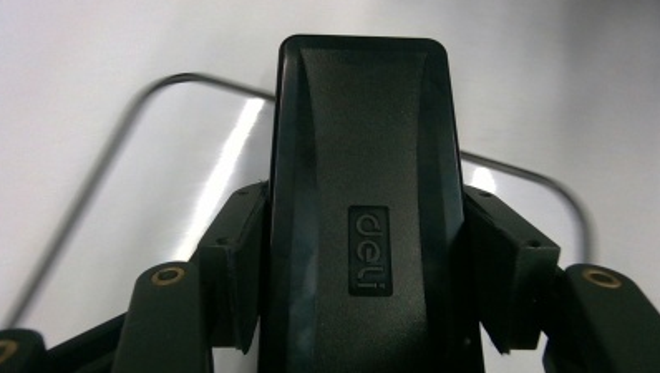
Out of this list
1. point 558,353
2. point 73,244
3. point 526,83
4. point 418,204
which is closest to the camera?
point 558,353

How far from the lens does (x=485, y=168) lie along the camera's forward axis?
13.0cm

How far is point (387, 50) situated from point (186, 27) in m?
0.099

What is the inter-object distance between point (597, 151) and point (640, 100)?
3.2cm

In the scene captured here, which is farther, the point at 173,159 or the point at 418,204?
the point at 173,159

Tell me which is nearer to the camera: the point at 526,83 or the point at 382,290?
the point at 382,290

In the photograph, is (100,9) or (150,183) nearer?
(150,183)

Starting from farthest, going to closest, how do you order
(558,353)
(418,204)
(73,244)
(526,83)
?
(526,83) > (73,244) > (418,204) > (558,353)

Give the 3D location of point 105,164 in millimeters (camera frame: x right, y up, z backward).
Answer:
(-82, 8, -131)

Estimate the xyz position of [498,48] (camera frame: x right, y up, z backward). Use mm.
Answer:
(71, 58, -151)

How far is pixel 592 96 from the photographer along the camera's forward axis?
0.144 m

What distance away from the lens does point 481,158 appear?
13.3 centimetres

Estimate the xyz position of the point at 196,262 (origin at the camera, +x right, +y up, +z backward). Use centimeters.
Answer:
(-2.5, -1.4, -6.7)

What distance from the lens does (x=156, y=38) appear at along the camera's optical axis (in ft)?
0.487

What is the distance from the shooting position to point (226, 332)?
6.9 centimetres

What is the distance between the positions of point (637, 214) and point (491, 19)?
96 millimetres

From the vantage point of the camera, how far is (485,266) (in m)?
0.074

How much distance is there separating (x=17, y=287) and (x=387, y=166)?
0.126 metres

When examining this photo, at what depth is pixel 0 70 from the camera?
142 millimetres

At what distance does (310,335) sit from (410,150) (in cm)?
4.7

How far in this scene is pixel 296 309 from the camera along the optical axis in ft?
0.242

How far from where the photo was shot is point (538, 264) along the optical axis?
0.063m

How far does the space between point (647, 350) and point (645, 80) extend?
0.487 feet
